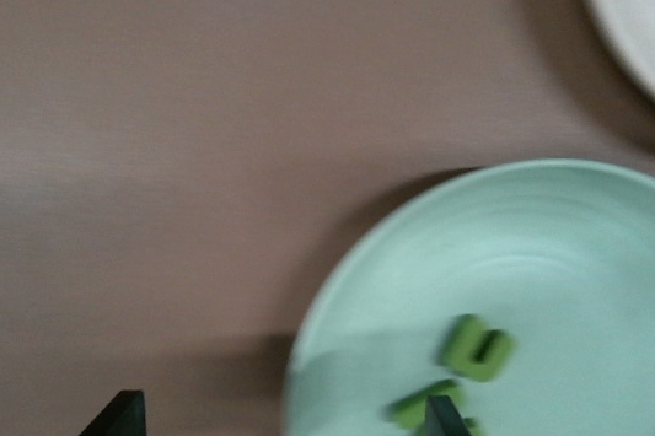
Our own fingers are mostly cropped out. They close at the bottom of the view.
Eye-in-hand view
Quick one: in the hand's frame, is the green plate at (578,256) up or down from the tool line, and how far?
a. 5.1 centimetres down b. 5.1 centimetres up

b. 5.1 centimetres up

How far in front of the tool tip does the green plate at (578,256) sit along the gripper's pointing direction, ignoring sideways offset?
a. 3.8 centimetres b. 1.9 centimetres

a. 3.8 centimetres

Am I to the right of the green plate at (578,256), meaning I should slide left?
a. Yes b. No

b. No

